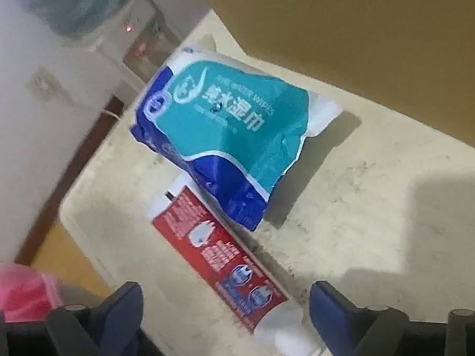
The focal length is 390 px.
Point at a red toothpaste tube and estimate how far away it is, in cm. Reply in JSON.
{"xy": [260, 302], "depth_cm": 19.5}
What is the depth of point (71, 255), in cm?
122.4
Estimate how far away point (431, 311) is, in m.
0.15
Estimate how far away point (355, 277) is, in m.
0.18
